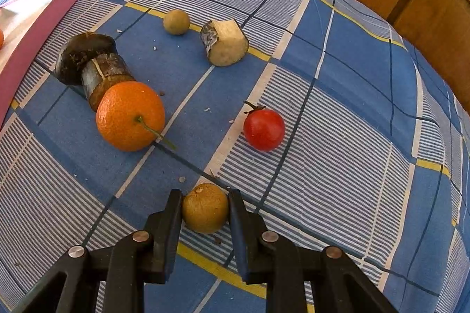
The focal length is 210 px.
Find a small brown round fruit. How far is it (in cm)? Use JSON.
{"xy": [206, 208], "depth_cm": 10.5}
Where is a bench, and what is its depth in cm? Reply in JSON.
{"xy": [331, 174], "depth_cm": 13.2}
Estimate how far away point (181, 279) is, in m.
0.105
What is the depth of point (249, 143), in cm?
13.1
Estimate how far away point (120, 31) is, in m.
0.176
